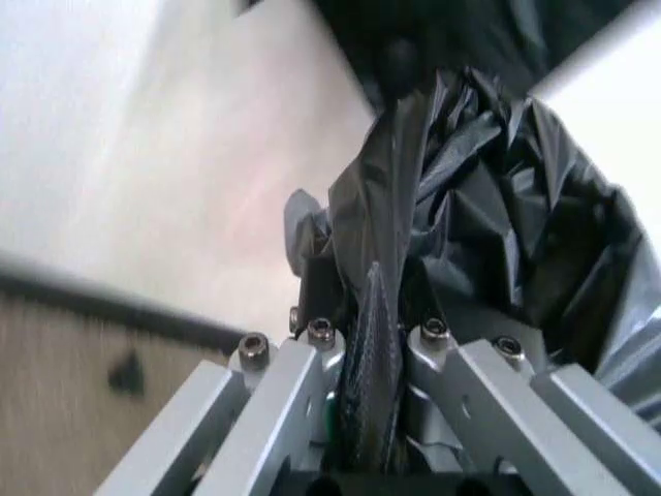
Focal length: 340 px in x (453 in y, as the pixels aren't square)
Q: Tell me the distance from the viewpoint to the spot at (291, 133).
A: From the lens, the spot at (291, 133) is about 31.6 cm away.
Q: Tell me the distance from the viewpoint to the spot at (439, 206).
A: From the lens, the spot at (439, 206) is about 13.3 cm away.
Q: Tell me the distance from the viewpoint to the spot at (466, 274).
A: From the lens, the spot at (466, 274) is about 13.4 cm away.
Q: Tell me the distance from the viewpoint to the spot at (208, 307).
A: From the lens, the spot at (208, 307) is about 49.0 cm away.
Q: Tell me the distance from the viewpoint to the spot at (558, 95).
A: From the lens, the spot at (558, 95) is about 33.5 cm away.
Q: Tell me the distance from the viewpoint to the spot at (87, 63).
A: From the lens, the spot at (87, 63) is about 24.7 cm away.
